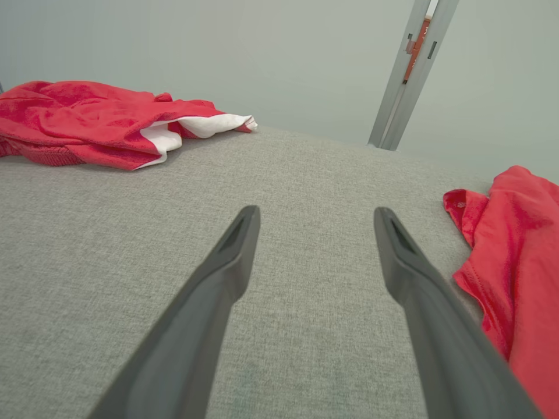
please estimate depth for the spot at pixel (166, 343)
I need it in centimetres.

6.2

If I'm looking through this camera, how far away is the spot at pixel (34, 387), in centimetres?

14.6

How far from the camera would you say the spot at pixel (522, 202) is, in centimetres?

24.8

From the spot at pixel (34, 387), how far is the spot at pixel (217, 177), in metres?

0.191

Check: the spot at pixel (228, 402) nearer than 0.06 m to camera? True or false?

false

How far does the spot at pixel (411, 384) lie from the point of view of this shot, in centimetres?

15.8

